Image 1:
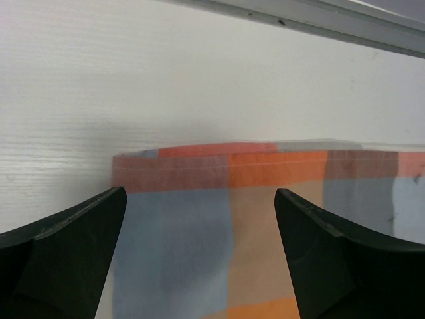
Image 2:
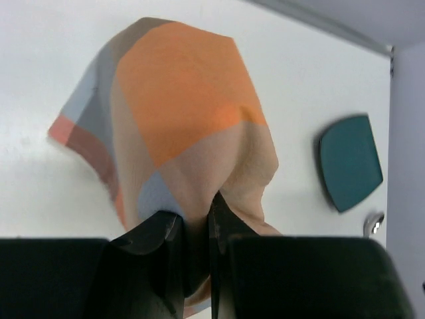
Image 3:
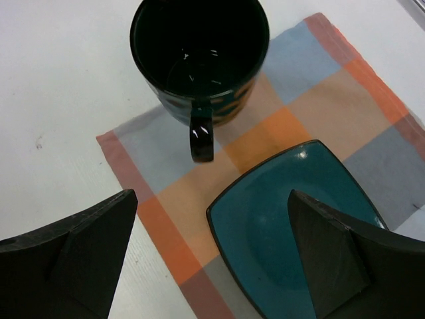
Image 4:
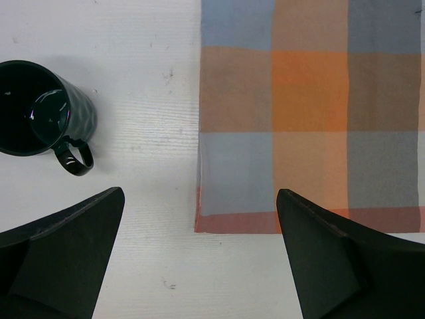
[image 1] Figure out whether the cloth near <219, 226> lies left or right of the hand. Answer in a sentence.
I'd say right.
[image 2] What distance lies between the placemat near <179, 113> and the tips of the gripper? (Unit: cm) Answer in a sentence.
The fingertips are 4.9 cm from the placemat near <179, 113>.
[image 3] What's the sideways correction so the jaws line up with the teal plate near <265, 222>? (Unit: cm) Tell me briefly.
Roughly 6.6 cm right.
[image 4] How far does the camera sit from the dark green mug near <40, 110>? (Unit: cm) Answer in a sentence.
Its depth is about 31.0 cm.
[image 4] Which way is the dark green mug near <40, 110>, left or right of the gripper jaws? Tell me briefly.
Left!
